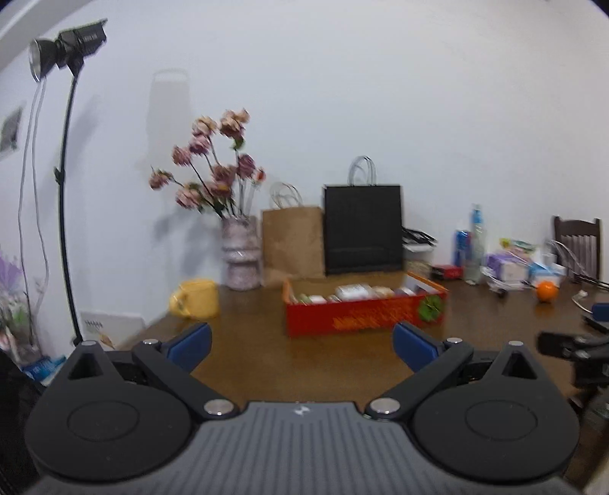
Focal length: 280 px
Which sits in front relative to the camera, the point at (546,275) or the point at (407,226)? point at (546,275)
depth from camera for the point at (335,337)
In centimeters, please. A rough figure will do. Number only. 51
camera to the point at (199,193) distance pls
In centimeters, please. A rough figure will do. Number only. 82
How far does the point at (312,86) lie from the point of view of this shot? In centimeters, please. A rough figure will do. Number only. 93
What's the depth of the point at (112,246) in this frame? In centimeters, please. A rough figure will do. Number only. 103
